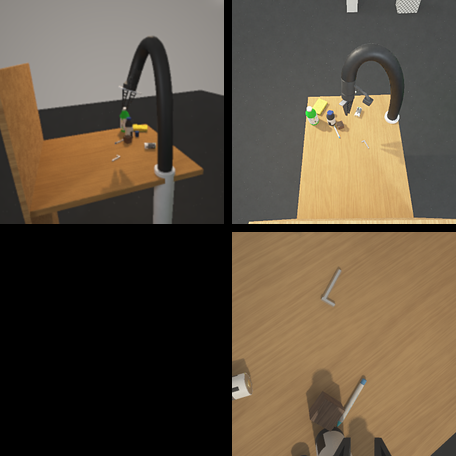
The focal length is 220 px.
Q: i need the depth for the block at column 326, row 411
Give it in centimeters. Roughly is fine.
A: roughly 34 cm
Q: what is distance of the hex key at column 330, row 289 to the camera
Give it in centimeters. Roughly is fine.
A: roughly 35 cm
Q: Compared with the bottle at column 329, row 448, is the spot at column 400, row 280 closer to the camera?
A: no
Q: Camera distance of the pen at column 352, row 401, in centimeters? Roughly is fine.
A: roughly 38 cm
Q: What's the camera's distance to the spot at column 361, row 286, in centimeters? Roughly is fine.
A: roughly 37 cm
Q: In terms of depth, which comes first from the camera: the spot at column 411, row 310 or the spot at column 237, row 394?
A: the spot at column 237, row 394
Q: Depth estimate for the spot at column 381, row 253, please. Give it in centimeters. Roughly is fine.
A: roughly 37 cm
